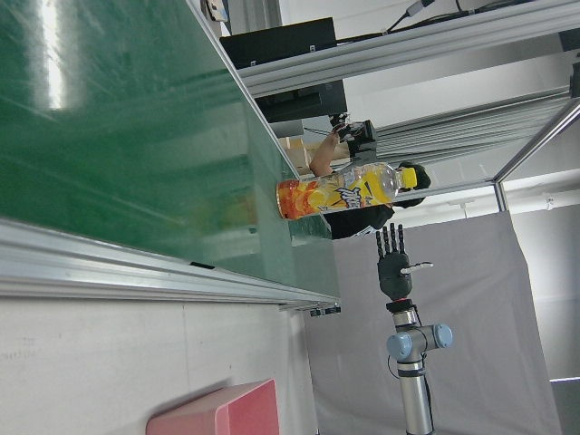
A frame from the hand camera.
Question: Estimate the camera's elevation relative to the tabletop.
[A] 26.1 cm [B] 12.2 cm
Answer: [B]

